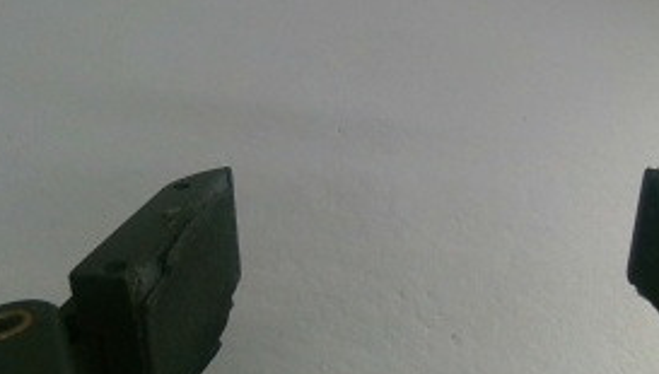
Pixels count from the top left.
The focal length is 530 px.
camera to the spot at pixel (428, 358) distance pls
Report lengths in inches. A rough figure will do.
I'd say 6 inches.
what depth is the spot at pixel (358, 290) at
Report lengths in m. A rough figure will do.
I'd say 0.15 meters.
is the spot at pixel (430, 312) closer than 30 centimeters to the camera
Yes
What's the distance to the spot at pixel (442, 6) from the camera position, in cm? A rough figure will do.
The spot at pixel (442, 6) sits about 23 centimeters away.
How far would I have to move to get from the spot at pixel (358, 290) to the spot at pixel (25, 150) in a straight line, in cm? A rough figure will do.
Estimated: 10 centimeters.
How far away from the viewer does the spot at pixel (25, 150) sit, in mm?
Close to 154 millimeters.
